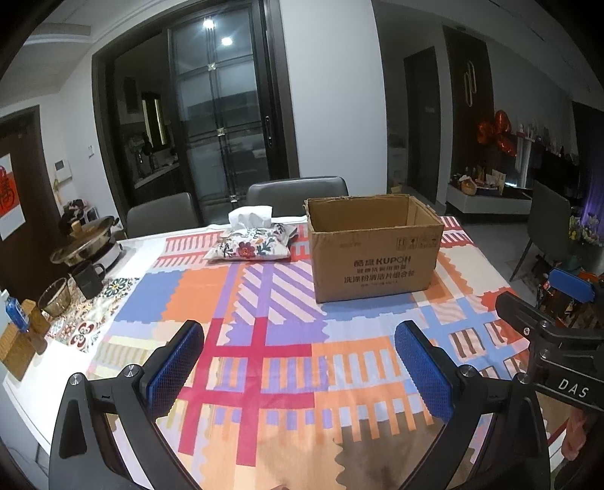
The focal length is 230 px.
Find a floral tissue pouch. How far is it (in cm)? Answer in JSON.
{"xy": [255, 244], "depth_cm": 55.1}
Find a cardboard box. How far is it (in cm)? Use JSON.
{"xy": [374, 245], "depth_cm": 35.7}
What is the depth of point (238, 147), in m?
1.45
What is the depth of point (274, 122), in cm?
134.2
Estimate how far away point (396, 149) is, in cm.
313.8
